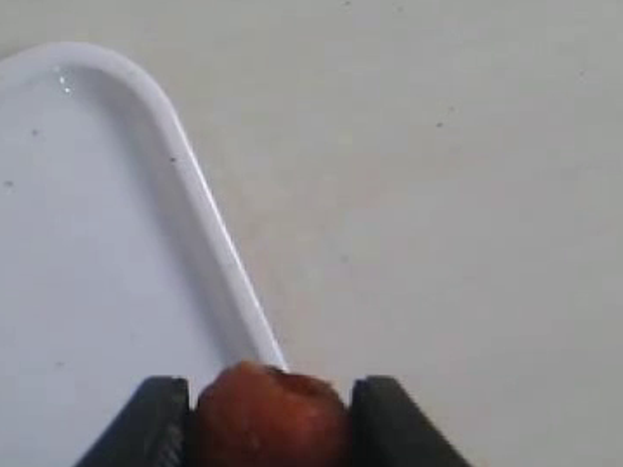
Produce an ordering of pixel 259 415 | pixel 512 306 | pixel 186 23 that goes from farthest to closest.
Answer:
pixel 512 306 > pixel 186 23 > pixel 259 415

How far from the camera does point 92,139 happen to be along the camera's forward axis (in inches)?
9.62

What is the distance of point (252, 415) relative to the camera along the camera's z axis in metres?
0.106

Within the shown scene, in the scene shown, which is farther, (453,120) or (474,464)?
(474,464)

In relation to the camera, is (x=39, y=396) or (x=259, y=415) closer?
(x=259, y=415)

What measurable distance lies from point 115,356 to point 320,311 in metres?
0.063

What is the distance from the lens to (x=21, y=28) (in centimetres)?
23.8

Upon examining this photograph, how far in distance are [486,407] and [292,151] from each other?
0.098 meters

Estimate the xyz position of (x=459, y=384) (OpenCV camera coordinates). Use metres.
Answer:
(0.044, 0.046, 0.264)

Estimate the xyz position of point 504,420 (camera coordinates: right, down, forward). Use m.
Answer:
(0.058, 0.057, 0.267)

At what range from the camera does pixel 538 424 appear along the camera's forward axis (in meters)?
0.267

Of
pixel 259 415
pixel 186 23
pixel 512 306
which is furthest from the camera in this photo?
pixel 512 306

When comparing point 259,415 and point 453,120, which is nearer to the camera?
point 259,415

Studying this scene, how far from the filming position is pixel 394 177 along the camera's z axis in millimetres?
250

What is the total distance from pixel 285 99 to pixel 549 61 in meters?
0.075

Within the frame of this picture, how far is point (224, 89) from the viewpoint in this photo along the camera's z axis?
244 millimetres

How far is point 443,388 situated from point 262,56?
0.113 metres

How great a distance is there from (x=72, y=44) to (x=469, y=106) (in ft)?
0.373

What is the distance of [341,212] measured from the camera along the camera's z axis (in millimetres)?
252

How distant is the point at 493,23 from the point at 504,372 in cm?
10.3

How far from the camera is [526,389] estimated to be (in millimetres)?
265

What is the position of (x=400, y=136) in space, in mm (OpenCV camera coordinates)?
(26, -28, 248)

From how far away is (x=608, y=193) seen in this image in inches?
9.98
